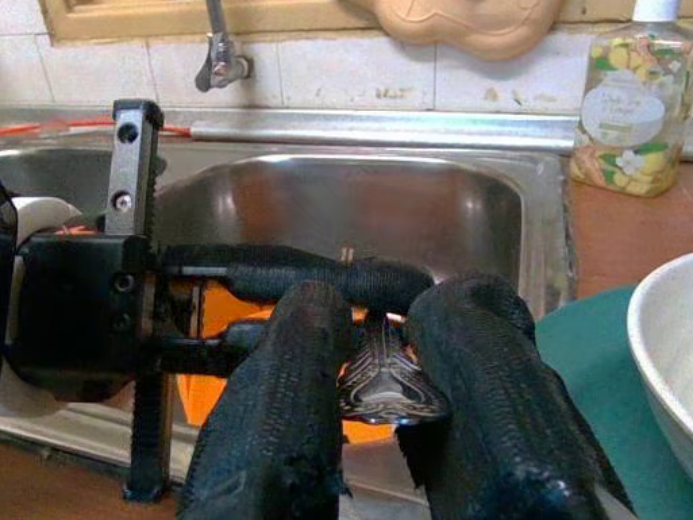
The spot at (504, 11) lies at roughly 0.526 meters from the camera.
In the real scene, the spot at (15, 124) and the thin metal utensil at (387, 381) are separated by 0.888 meters, point to point.
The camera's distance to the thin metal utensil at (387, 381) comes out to 0.084 meters.
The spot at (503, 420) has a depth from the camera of 0.063 meters.
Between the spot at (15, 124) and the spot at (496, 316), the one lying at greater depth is the spot at (15, 124).
